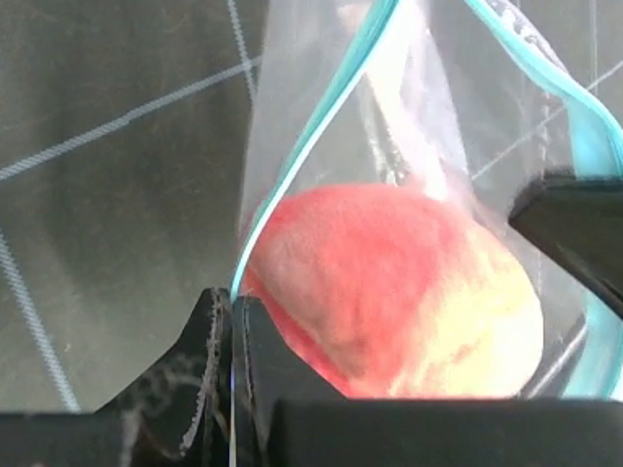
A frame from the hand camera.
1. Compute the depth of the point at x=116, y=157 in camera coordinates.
The depth is 20.3 centimeters.
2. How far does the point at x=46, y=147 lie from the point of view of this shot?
About 18.5 centimeters from the camera.
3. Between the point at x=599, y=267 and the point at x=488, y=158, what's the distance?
26.2 centimeters
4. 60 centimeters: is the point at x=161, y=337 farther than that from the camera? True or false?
false
